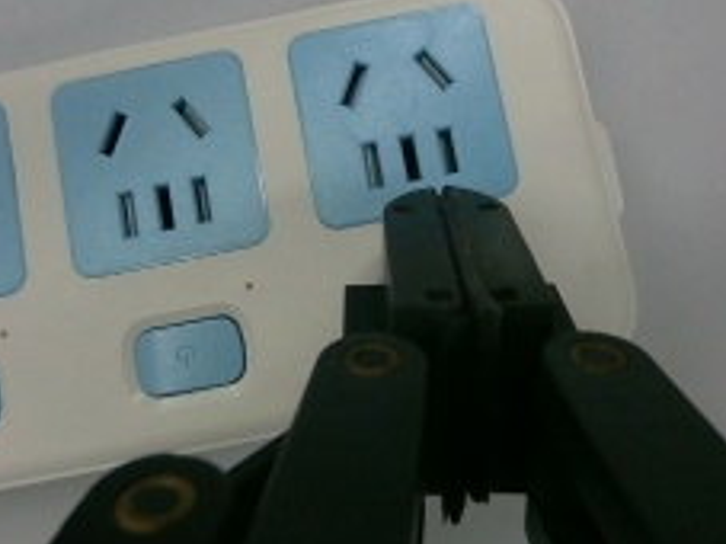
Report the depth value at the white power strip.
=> It's roughly 115 millimeters from the lens.
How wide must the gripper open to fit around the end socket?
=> Probably around 34 millimeters.
